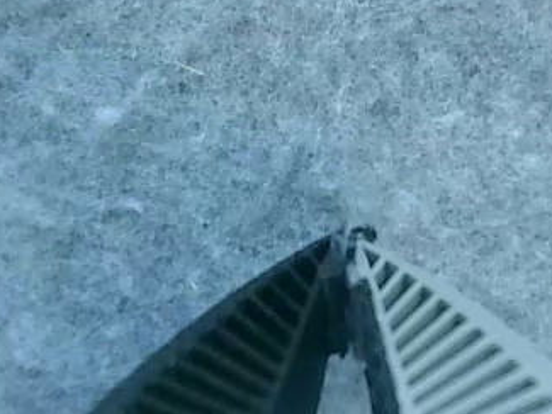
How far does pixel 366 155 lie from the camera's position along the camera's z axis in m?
0.132

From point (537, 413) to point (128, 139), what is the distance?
0.087 m

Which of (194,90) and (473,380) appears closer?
(473,380)

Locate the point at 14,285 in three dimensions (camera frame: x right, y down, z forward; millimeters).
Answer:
(-45, 14, 144)

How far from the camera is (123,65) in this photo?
0.460 ft

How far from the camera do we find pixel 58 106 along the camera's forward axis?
14.2cm

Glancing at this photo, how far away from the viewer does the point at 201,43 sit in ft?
0.452

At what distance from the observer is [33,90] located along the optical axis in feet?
0.470

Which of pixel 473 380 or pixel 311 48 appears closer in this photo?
pixel 473 380

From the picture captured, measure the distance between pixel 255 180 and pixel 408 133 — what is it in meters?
0.028

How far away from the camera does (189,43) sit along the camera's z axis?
0.138 m

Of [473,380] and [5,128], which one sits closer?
[473,380]

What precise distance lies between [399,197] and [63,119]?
0.202 feet

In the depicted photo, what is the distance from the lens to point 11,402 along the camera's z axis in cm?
14.4

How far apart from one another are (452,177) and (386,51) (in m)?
0.025

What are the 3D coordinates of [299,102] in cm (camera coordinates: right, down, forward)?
(0.4, -1.8, 13.4)

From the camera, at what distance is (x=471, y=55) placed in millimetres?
129

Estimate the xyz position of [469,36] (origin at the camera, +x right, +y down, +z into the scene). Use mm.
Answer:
(33, -30, 129)

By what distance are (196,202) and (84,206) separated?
2.0cm

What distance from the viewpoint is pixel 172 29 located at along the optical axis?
13.9 centimetres
